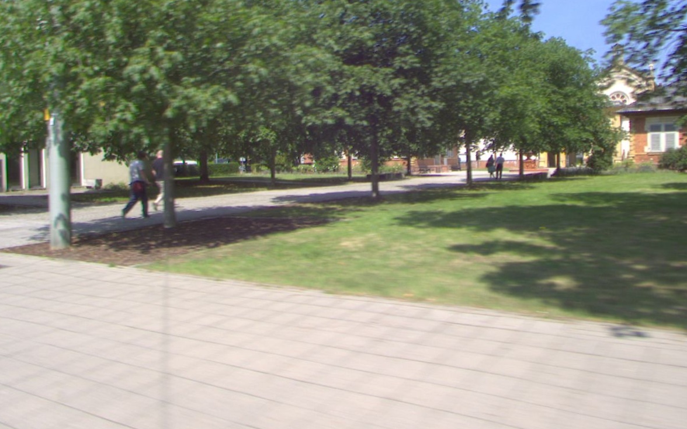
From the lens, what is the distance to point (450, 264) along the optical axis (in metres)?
7.12

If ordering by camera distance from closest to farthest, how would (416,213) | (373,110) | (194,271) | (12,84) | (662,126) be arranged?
(194,271) → (12,84) → (416,213) → (373,110) → (662,126)

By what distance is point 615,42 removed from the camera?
12.7 metres

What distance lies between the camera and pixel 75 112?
29.5 feet

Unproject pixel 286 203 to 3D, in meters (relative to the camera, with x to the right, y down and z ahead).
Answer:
(-1.89, -0.35, 19.13)

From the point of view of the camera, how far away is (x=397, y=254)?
7.98 m

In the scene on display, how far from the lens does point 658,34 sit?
39.8ft

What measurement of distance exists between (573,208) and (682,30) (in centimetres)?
450

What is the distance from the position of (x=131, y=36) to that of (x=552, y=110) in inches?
928

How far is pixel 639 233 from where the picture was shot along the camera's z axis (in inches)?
365

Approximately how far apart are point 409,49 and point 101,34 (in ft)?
30.6

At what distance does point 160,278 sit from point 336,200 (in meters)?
13.6

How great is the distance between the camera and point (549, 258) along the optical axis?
24.0 ft

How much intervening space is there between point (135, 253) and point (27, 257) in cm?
159

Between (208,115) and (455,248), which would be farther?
(208,115)

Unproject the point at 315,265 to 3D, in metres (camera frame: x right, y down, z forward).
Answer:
(-0.35, 0.62, 7.39)

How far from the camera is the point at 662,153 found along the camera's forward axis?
1727 inches

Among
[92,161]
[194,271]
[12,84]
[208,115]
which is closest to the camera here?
[194,271]

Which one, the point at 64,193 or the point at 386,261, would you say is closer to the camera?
the point at 386,261

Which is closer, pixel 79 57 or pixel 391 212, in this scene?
pixel 79 57

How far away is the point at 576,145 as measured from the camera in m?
31.8

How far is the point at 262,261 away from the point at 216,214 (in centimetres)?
862

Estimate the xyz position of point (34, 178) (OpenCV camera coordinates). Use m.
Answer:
(-15.30, -1.74, 28.67)
